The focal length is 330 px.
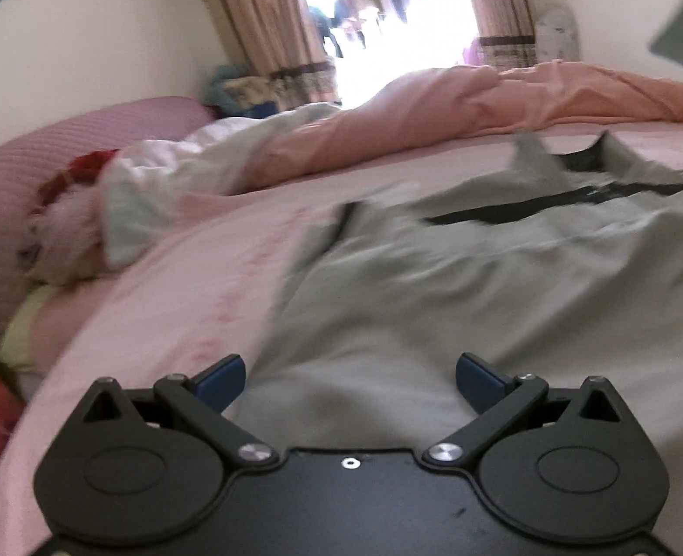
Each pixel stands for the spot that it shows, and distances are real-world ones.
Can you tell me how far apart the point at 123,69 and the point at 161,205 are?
1572 millimetres

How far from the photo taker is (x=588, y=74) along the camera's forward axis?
0.590 meters

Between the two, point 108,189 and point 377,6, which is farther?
point 377,6

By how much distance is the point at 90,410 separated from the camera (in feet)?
0.212

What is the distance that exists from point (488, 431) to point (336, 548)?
45 mm

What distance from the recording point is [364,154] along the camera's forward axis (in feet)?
2.222

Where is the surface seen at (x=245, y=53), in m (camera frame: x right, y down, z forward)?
(-0.770, -1.756, 2.022)

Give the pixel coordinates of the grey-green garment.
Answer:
(454, 292)

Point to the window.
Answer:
[397, 38]

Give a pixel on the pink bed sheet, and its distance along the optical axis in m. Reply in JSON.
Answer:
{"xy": [179, 300], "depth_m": 0.331}

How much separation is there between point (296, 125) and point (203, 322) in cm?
63.3

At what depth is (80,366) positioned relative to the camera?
270mm

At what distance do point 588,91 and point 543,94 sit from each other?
142 millimetres

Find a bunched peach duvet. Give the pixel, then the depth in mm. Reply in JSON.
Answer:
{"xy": [432, 112], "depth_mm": 640}

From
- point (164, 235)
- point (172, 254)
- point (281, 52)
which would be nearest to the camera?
point (172, 254)

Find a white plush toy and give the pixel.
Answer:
(74, 239)

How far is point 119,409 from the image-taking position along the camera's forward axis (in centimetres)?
6.7

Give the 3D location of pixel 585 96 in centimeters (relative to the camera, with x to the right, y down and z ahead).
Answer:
(63.0, -47.8, 56.8)

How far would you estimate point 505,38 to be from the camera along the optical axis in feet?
5.824

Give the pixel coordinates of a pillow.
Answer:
[83, 130]

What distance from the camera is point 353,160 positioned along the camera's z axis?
0.682 meters

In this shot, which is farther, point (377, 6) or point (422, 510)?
point (377, 6)

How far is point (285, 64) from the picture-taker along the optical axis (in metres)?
1.974
